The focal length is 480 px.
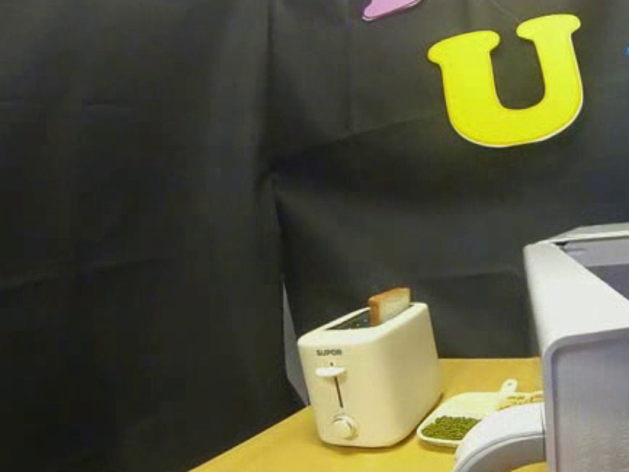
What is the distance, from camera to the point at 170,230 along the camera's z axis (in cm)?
95.4

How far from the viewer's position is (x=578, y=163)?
2.414ft

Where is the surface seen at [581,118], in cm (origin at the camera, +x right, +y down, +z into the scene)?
(45.0, -26.1, 72.9)

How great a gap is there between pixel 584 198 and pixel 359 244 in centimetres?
48.7

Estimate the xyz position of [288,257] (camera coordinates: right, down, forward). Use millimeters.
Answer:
(-65, 59, 1170)

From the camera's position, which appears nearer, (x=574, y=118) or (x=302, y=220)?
(x=574, y=118)

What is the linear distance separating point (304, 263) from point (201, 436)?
0.51m

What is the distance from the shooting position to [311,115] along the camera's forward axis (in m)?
1.12

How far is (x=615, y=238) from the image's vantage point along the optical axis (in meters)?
0.34

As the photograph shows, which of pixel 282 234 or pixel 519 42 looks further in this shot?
pixel 282 234

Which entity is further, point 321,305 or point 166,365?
point 321,305

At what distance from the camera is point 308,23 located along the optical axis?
1.14 m

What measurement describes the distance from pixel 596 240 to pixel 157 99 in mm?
910

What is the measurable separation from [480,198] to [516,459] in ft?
2.67

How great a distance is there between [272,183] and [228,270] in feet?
0.92

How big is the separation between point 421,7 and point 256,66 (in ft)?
1.46

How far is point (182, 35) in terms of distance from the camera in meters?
1.01

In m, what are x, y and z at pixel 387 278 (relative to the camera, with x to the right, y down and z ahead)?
(0.153, 0.102, 0.998)

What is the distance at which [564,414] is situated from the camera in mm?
94

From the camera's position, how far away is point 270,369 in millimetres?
1075

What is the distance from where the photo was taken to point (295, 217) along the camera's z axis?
1.15 meters

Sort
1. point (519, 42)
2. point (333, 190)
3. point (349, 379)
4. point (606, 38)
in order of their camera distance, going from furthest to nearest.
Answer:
point (333, 190) → point (519, 42) → point (606, 38) → point (349, 379)

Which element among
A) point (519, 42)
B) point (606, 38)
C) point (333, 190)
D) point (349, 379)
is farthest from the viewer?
point (333, 190)
